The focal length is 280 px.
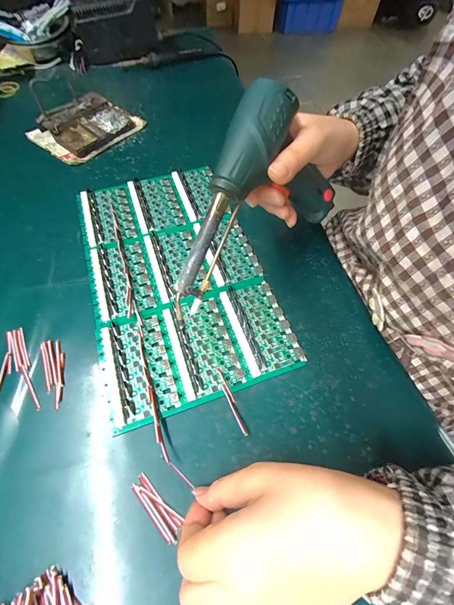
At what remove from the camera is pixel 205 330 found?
0.290 meters

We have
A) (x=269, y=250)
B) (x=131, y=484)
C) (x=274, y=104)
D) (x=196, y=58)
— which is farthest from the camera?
(x=196, y=58)

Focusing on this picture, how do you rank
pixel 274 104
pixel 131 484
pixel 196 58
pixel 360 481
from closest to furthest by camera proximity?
pixel 360 481, pixel 274 104, pixel 131 484, pixel 196 58

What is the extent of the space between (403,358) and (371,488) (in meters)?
0.181

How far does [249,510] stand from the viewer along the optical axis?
0.166 metres

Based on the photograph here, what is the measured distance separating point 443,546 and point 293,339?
172 mm

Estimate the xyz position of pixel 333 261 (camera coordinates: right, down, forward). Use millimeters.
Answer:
(127, -49, 337)

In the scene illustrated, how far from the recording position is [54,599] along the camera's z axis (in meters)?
0.188

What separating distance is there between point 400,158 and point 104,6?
0.591 metres

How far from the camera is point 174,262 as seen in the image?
1.093ft

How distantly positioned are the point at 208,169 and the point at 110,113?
21.1 cm

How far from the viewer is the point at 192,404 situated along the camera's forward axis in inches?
10.04

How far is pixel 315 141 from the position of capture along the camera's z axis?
227mm

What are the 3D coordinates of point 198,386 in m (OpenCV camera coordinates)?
(-0.026, 0.077, 0.260)

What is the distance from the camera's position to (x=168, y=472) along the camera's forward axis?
230mm

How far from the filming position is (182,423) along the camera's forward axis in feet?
0.817

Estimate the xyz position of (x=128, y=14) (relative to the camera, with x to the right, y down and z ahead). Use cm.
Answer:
(-17.3, -50.6, 49.7)

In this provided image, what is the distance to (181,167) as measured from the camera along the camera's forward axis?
1.365ft

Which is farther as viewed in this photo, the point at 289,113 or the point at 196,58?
the point at 196,58

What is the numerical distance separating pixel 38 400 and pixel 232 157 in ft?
0.873

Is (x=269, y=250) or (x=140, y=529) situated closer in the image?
(x=140, y=529)

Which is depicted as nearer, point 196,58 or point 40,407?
point 40,407

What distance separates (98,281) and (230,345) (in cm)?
16.3
